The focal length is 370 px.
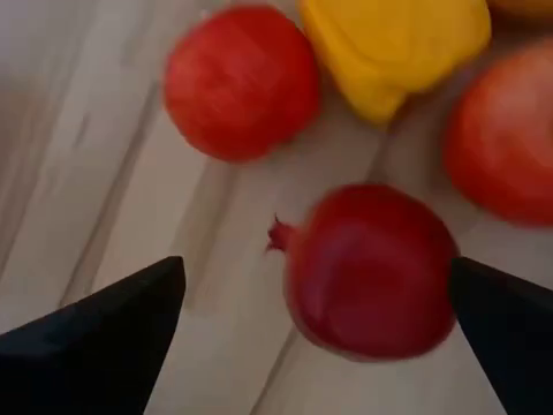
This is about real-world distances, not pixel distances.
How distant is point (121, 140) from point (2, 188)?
10.1 cm

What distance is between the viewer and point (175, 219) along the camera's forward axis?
23.8cm

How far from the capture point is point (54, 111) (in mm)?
257

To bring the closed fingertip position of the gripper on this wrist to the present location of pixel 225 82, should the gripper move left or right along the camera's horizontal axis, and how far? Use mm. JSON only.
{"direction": "left", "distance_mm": 36}

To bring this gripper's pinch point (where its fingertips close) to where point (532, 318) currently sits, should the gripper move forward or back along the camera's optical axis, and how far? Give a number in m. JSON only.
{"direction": "back", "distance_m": 0.036}

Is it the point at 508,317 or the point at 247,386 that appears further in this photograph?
the point at 247,386

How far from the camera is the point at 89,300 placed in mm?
76

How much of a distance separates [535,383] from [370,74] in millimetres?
120

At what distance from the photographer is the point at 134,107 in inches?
9.70

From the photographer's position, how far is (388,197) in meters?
0.157

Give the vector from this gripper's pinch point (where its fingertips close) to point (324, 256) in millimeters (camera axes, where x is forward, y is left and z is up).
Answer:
(38, -5, 1)

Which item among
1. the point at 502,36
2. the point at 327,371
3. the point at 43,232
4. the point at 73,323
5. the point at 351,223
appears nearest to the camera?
the point at 73,323

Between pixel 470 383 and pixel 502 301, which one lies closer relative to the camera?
pixel 502 301

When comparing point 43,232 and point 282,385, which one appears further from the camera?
point 43,232

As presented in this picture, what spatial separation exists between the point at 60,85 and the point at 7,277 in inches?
5.75

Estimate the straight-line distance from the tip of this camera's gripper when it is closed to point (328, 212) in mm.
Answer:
54

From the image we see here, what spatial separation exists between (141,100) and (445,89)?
0.606 ft

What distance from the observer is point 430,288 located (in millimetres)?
140

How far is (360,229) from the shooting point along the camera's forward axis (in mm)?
146

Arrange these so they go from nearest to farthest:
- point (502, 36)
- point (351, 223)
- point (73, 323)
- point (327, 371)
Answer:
point (73, 323) < point (351, 223) < point (502, 36) < point (327, 371)

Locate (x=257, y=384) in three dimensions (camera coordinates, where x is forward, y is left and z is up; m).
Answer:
(0.232, 0.012, -0.111)

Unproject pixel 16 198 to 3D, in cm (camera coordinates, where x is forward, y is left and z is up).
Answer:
(27.1, 18.6, 0.6)

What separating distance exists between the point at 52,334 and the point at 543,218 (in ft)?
0.524

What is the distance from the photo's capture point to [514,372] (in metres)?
0.079

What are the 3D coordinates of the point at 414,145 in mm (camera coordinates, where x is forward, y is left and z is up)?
(202, -75, 34)

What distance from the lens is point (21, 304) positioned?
27.8cm

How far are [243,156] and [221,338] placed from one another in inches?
4.77
